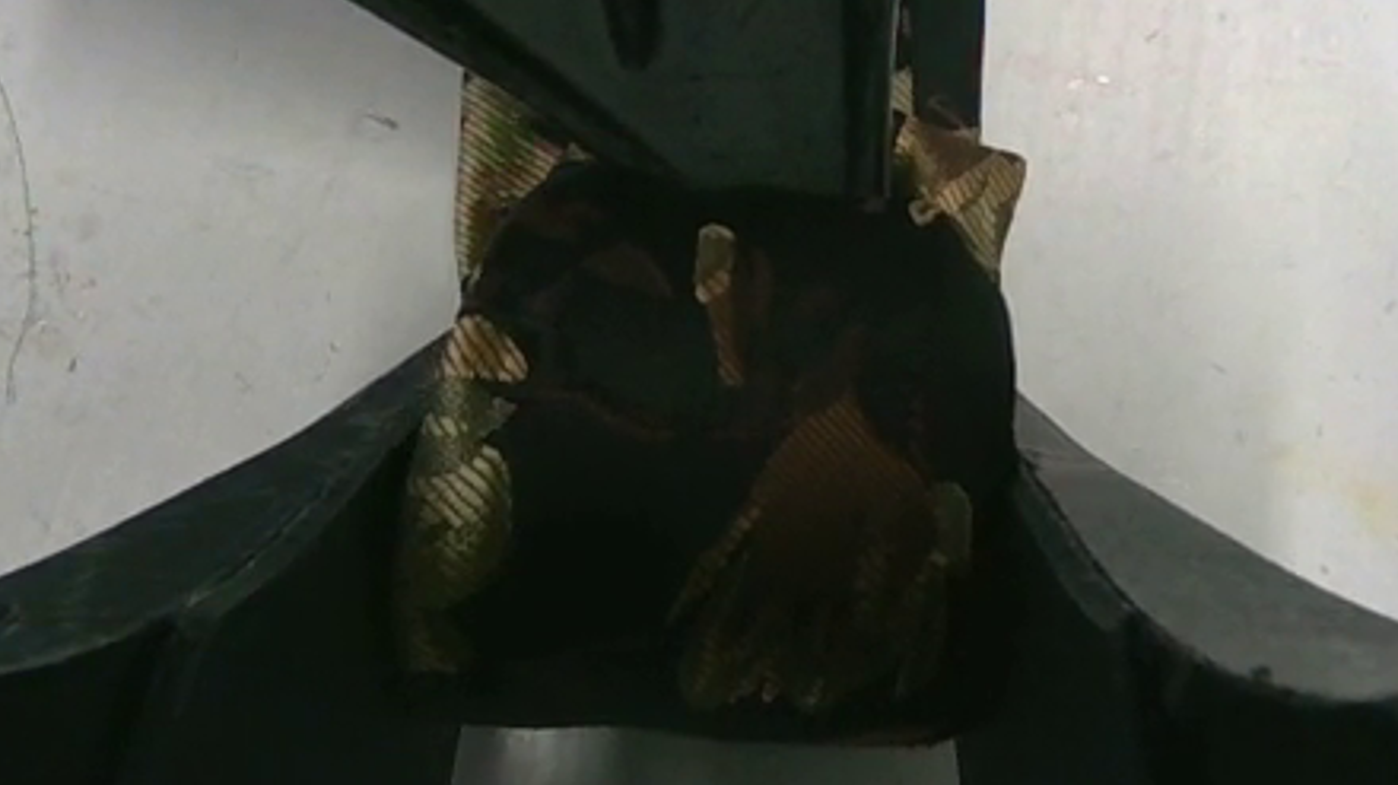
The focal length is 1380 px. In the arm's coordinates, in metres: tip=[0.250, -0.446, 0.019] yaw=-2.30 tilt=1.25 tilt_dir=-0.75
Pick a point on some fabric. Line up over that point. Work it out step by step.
Fabric: at (710, 465)
Spot straight below the gripper: (707, 367)
Gap right in the image ≈ -0.001 m
Gap up in the image ≈ -0.018 m
Image right, in the arm's axes = (cos(yaw), sin(yaw)) = (cos(-2.30), sin(-2.30)) = (-0.666, -0.746)
Image up, in the arm's axes = (-sin(yaw), cos(yaw)) = (0.746, -0.666)
Move = gap right · image right + gap up · image up = -0.001 · (-0.666, -0.746) + (-0.018) · (0.746, -0.666) = (-0.013, 0.013) m
Target = tip + move = (0.250, -0.446) + (-0.013, 0.013) = (0.237, -0.433) m
Length of the move = √((-0.013)² + 0.013²) = 0.018 m
Lined up before the move (within 0.02 m)? 0.018 < 0.02, so yes
